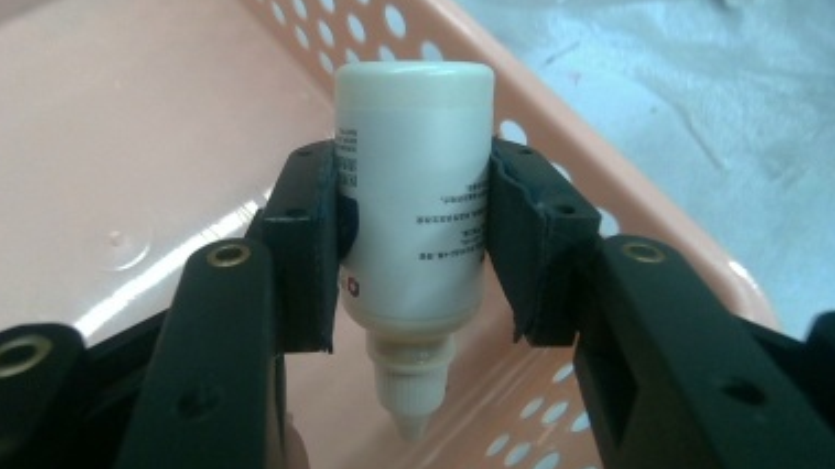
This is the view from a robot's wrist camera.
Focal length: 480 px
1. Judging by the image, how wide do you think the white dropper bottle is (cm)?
3.0 centimeters
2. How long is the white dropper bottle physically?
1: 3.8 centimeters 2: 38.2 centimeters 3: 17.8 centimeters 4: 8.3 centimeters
4
